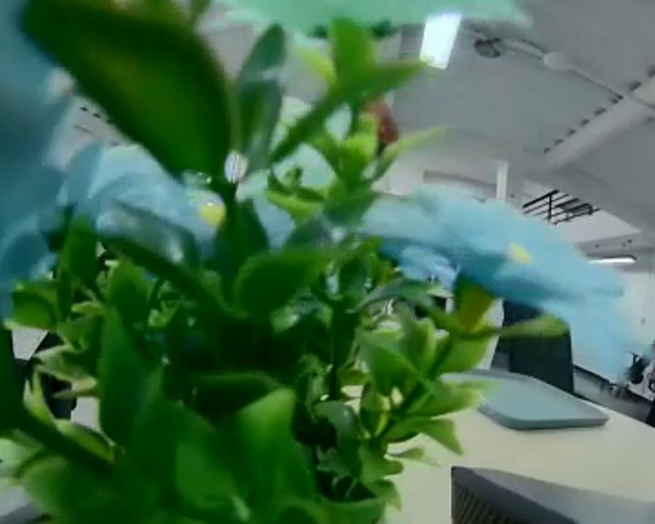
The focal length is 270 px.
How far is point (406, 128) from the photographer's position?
3.344 meters

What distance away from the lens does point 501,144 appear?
3.127m

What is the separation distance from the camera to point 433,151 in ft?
10.755

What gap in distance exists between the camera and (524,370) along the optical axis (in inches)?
36.62

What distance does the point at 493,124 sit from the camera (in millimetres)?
2862

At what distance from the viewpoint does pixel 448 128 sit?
3.191 m

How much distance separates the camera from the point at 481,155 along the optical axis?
317.8 cm
